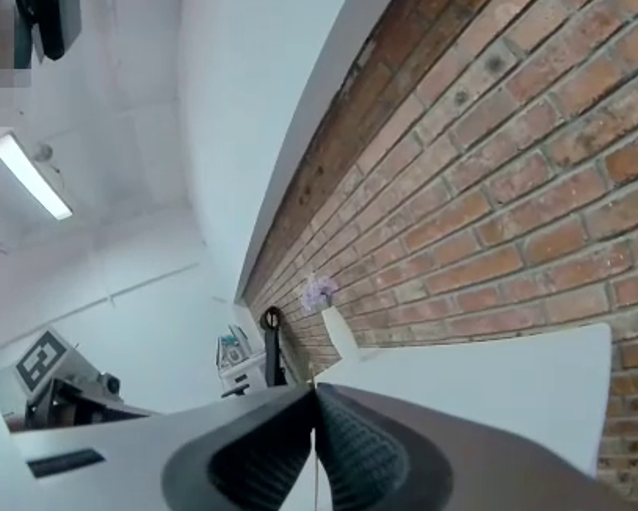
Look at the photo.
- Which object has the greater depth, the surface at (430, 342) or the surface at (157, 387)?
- The surface at (157, 387), I'd say.
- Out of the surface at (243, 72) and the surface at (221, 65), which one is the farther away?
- The farther one is the surface at (221, 65).
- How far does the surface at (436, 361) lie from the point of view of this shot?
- I'd estimate 0.501m.
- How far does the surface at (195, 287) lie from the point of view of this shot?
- Estimated at 2.960m.
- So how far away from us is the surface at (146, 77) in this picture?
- The depth is 1.462m.
